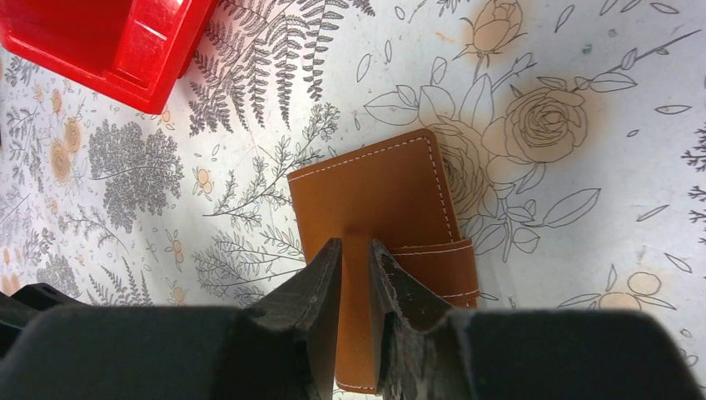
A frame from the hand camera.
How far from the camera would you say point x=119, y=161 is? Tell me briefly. From the lens, point x=119, y=161 is about 11 in away.
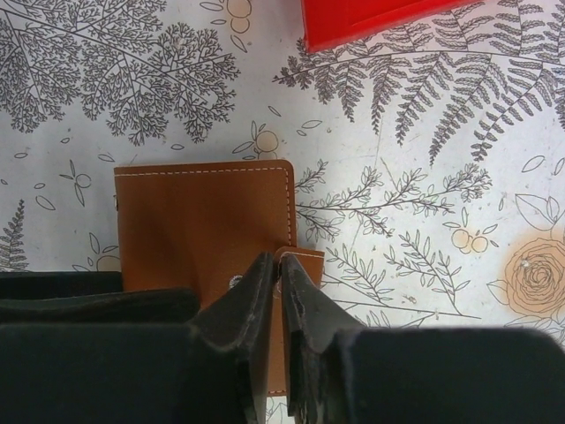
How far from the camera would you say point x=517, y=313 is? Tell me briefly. From the lens, point x=517, y=313 is about 8 in away.
